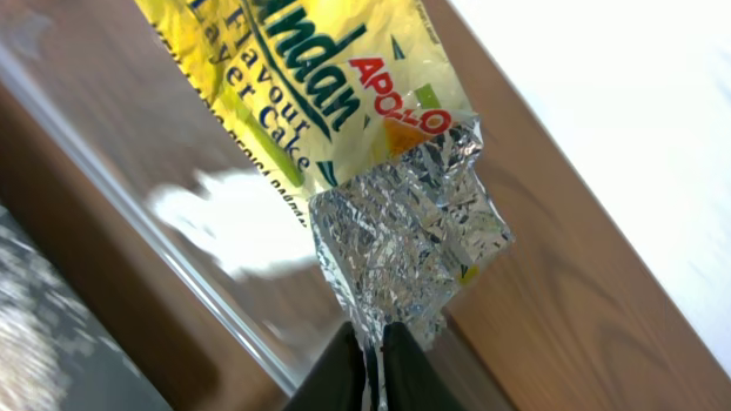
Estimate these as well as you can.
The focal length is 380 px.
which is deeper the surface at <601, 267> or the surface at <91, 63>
the surface at <601, 267>
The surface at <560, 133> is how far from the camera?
38.5 cm
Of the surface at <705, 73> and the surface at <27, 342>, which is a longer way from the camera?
the surface at <705, 73>
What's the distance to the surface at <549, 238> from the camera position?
37.1 cm
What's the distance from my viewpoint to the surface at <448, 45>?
38.0 cm
